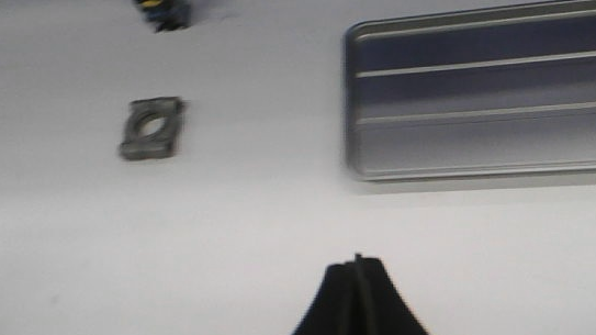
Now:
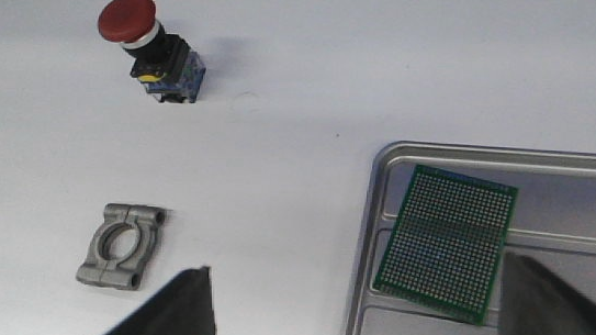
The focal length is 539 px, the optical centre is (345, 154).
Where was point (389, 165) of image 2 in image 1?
[356, 41]
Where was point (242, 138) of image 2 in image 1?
[233, 46]
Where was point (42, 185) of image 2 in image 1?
[64, 105]
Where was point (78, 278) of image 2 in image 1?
[121, 153]
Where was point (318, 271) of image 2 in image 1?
[315, 117]
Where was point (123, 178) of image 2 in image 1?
[138, 88]
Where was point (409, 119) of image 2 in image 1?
[363, 12]
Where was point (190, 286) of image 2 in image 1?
on the gripper
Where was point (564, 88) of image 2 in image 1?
out of view
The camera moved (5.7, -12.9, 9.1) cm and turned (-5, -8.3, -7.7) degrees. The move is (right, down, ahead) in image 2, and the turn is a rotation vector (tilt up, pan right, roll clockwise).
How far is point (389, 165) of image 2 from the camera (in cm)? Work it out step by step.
Match in image 1: (356, 41)
Lens distortion: small
Corrected for the turn = (356, 41) rotated by (5, 8.3, 7.7) degrees = (455, -3)
Shift in y = -3 - 165 = -168 px
Pixels from centre = -3 - 154 = -157 px
Depth = (focal length × move down - pixels from centre × move ahead) / shift = (539 × (-12.9) - (-157) × 9.1) / (-168) = (-6953.1 - (-1428.7)) / (-168) = -5524.4 / (-168) = 32.9 cm
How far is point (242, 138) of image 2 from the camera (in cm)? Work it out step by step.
Match in image 1: (233, 46)
Lens distortion: small
Corrected for the turn = (233, 46) rotated by (5, 8.3, 7.7) degrees = (329, -11)
Shift in y = -11 - 138 = -149 px
Pixels from centre = -11 - 154 = -165 px
Depth = (focal length × move down - pixels from centre × move ahead) / shift = (539 × (-12.9) - (-165) × 9.1) / (-149) = (-6953.1 - (-1501.5)) / (-149) = -5451.6 / (-149) = 36.6 cm
